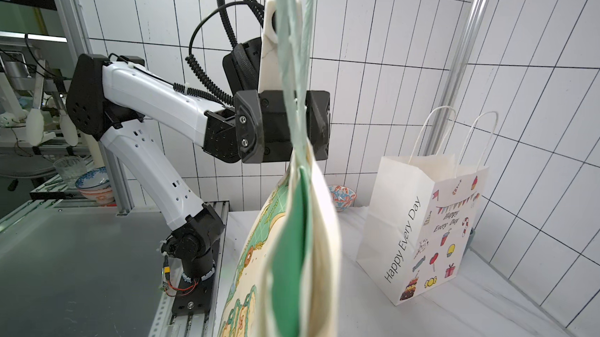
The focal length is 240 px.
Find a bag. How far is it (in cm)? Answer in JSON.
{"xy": [427, 190], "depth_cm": 40.4}
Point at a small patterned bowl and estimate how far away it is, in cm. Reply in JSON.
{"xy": [343, 195], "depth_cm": 81.0}
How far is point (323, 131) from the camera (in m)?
0.236
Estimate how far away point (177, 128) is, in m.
0.364
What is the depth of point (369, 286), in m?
0.542
